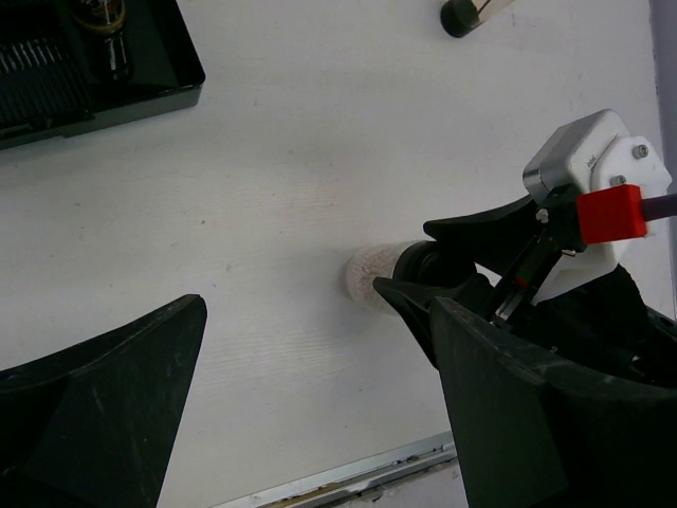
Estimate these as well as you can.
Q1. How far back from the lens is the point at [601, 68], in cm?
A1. 56.1

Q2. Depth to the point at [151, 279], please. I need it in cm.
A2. 33.9

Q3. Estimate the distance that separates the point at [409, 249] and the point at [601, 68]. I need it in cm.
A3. 47.0

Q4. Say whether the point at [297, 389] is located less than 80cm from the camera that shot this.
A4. Yes.

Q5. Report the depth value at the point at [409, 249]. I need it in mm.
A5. 314

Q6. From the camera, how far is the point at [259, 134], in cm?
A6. 37.6

